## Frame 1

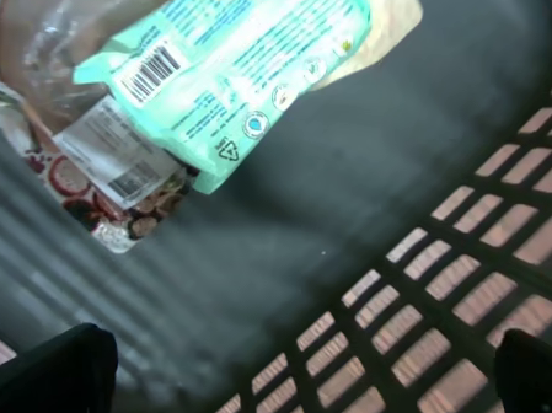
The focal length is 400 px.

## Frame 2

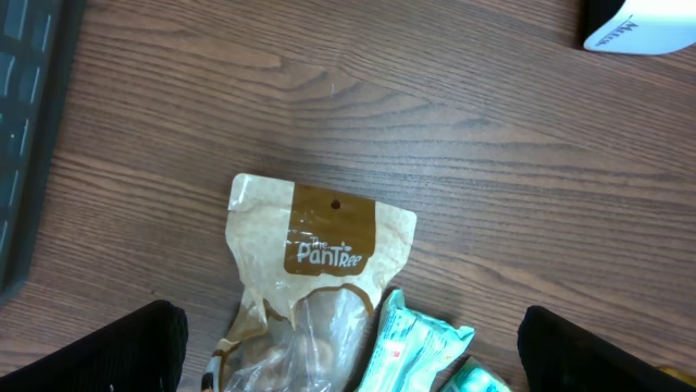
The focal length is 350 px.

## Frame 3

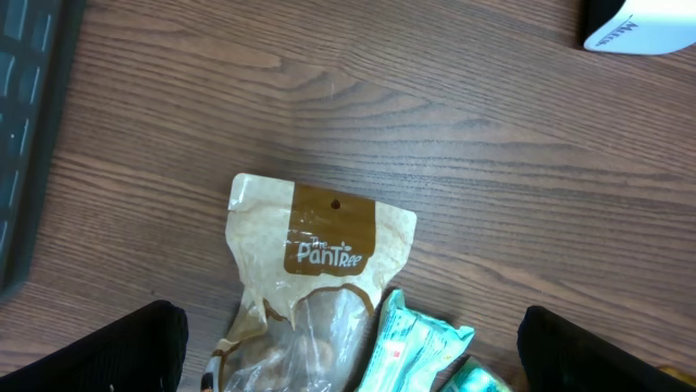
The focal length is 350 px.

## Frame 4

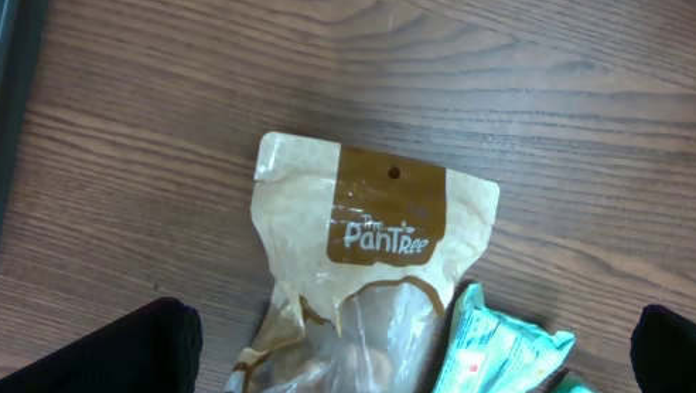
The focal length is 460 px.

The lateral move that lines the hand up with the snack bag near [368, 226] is 0.9 inches to the left.
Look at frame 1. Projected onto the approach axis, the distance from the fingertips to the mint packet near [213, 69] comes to 4.4 inches.
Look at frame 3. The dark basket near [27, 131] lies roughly 11.3 inches from the fingertips.
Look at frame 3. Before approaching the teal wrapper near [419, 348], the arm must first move 2.2 inches to the right and 6.2 inches down.
